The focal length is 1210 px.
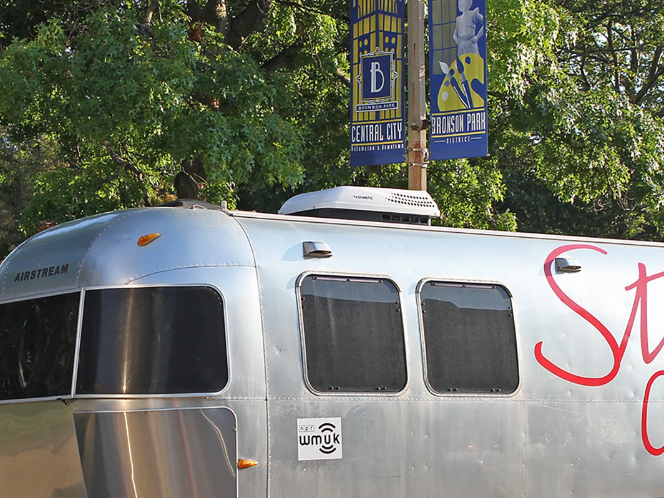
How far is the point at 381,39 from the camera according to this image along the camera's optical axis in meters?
12.4

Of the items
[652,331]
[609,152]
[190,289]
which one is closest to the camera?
[190,289]

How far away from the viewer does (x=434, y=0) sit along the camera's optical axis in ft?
40.3

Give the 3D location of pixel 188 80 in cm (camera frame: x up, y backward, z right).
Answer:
(173, -1252, -148)

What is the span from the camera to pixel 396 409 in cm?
884

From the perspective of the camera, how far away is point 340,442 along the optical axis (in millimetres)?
8563

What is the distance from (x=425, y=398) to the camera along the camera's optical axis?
29.5 ft

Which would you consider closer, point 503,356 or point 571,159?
point 503,356

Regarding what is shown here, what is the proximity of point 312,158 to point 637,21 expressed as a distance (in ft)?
39.0

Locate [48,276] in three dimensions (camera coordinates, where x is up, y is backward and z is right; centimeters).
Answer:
(-19, -861, -203)

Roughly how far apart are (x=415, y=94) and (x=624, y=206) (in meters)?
7.63

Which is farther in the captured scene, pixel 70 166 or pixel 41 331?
pixel 70 166

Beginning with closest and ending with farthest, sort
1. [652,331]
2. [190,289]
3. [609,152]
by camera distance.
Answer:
[190,289], [652,331], [609,152]

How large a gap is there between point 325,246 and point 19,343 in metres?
2.33

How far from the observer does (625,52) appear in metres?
27.9

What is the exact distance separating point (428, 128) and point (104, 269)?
5.41 metres

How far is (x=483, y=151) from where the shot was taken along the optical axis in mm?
11682

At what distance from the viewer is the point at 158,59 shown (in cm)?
1267

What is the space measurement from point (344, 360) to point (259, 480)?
1096 millimetres

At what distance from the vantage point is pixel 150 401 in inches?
316

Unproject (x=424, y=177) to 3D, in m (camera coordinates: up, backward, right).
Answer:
(0.71, -12.02, 0.92)

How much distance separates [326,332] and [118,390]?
1583mm

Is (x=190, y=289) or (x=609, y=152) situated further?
(x=609, y=152)
